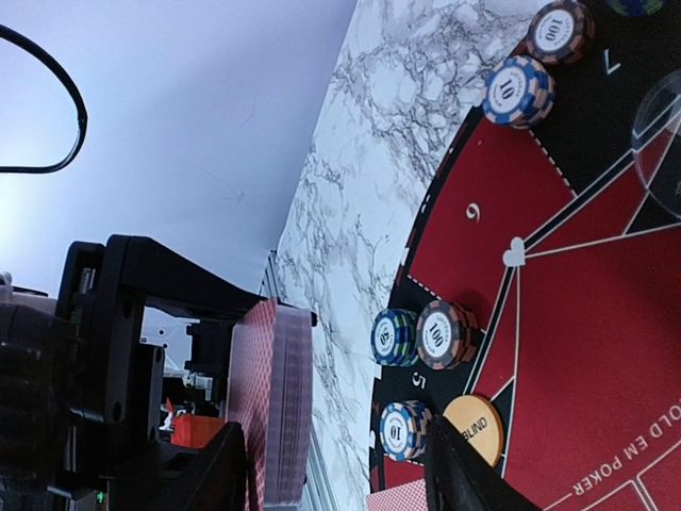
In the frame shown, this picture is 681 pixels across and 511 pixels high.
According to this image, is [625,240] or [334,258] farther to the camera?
[334,258]

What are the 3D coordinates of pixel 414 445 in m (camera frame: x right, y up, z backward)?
(0.051, -0.119, -0.202)

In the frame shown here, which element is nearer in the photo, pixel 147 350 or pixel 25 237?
pixel 147 350

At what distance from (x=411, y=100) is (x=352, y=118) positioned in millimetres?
130

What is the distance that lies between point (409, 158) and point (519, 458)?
23.1 centimetres

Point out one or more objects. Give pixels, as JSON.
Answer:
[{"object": "orange blind disc", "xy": [471, 429]}]

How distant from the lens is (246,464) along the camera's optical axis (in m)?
0.094

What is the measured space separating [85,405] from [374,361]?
0.234m

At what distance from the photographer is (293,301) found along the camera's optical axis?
1.716 feet

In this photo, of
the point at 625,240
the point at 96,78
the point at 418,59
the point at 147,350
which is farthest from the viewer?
the point at 96,78

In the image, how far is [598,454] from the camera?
10.8 cm

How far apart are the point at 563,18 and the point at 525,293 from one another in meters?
0.145

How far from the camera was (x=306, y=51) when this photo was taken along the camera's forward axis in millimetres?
512

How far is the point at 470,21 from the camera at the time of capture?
225 mm

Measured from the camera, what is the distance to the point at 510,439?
154mm

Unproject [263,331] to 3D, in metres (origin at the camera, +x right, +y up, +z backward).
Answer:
(-0.021, -0.025, -0.111)

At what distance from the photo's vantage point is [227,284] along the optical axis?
13.5 cm

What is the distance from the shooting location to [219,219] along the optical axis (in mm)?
649
